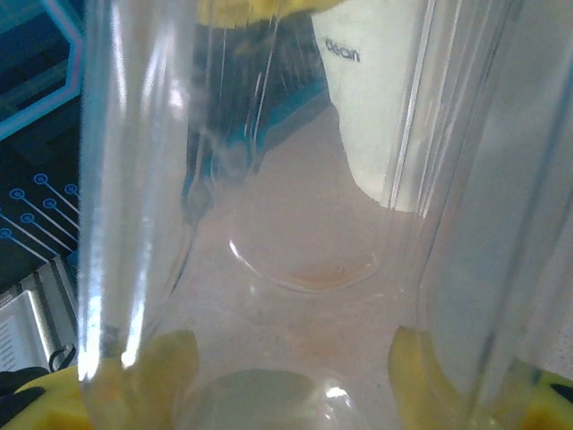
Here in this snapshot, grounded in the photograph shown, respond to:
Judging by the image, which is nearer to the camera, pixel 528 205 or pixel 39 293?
pixel 528 205

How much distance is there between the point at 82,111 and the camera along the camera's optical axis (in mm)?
494

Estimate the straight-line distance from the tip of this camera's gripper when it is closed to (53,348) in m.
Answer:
0.52

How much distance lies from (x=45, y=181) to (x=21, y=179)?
0.03m

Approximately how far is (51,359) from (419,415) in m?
0.52

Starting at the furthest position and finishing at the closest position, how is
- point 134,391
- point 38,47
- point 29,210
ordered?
point 29,210
point 38,47
point 134,391

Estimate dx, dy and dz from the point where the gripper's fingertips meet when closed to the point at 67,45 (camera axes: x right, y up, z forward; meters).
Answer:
(-0.283, 0.256, 0.350)

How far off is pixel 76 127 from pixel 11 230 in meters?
0.19

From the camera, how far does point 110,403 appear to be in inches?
2.37

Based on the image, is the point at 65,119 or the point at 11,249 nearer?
the point at 65,119

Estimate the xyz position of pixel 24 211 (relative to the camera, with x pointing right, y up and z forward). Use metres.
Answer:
(-0.393, 0.010, 0.518)

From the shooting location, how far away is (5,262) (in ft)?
1.77

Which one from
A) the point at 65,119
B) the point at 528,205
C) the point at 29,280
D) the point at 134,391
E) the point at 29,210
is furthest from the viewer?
the point at 29,280

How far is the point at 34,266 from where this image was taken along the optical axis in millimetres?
573

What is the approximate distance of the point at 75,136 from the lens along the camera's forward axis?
0.51m

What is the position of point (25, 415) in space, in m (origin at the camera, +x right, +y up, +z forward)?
(-0.042, -0.031, 0.055)

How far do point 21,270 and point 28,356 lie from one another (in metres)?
0.15

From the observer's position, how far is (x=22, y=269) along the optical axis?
1.846 feet

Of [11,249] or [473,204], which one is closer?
[473,204]

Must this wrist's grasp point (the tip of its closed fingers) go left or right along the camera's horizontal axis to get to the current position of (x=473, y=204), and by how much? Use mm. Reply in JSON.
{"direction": "right", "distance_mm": 166}

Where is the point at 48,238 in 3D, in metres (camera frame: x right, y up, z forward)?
(-0.388, -0.033, 0.563)

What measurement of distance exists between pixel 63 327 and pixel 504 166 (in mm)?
581

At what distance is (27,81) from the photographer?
438mm

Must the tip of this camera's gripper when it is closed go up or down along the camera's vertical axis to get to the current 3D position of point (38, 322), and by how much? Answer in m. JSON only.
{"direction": "down", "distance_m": 0.119}

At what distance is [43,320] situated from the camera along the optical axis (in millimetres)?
512

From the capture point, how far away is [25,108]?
45.2 cm

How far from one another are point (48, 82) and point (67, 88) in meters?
0.02
